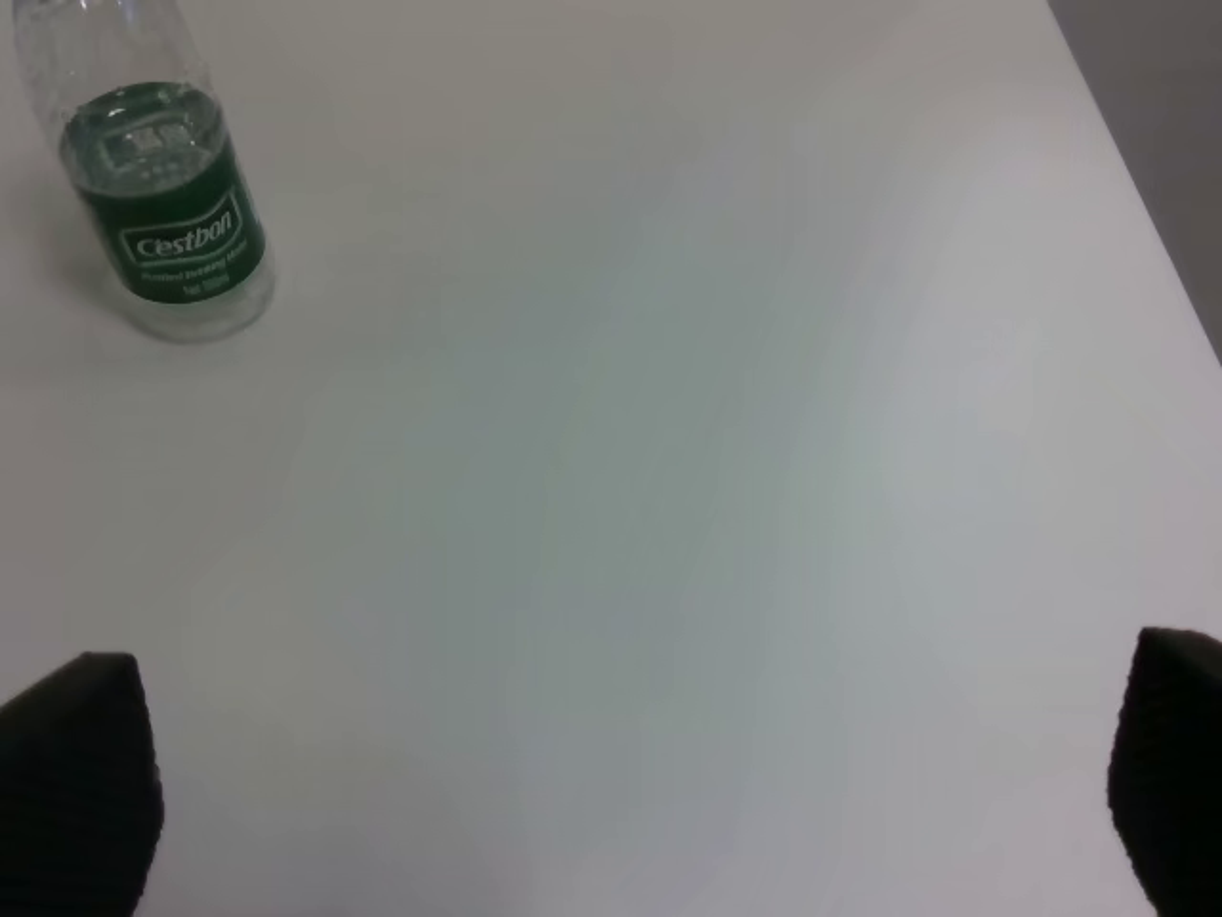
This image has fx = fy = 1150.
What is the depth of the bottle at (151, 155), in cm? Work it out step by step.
Actual span ≈ 4.8 cm
Endpoints: (75, 185), (226, 126)
Span in pixels = sqrt((226 - 75)^2 + (185 - 126)^2) = 162 px
Depth = focal length * actual span / span in pixels = 1150 * 4.8 / 162 = 34.1 cm
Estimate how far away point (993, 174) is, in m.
0.498
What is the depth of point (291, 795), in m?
0.324
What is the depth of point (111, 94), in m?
0.333
